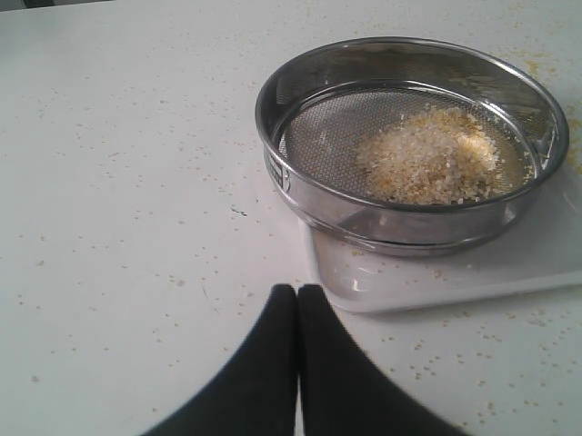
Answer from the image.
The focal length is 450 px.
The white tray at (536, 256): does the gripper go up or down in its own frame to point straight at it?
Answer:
down
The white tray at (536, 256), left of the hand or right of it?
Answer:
right
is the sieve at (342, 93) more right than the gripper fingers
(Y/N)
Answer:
Y
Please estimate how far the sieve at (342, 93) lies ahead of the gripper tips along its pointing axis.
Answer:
30.3 centimetres
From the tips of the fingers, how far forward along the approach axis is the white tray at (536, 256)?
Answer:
15.2 centimetres
